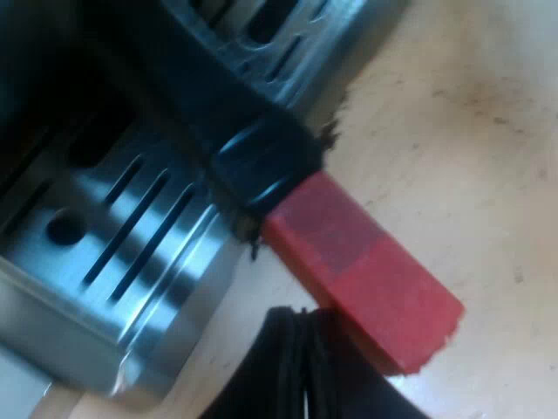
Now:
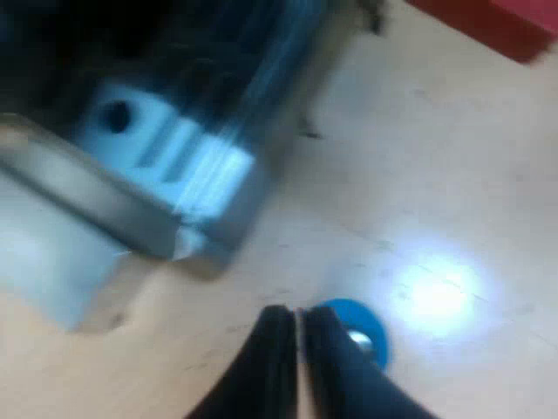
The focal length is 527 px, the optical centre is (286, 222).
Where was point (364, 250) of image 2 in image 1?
hidden
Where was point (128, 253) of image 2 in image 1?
[51, 386]
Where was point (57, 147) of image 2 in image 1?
out of view
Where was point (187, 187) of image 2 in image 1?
[128, 308]
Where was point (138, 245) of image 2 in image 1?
[67, 377]
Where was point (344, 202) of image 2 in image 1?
hidden
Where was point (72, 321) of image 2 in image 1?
out of view
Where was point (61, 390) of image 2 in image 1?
out of view
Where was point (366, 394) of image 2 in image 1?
on the gripper
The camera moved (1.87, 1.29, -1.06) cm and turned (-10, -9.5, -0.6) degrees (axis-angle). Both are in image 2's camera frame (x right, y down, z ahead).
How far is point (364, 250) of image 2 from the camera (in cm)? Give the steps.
In image 1: hidden, so can't triangulate
Depth ≈ 31.0 cm
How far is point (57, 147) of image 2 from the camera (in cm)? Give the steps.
In image 1: out of view, so can't triangulate
Depth ≈ 27.6 cm
